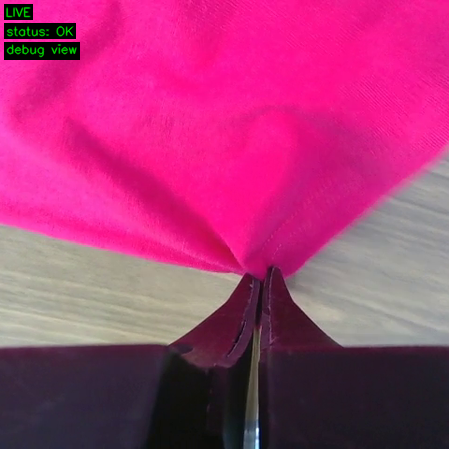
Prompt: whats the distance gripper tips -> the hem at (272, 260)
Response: 0.4 inches

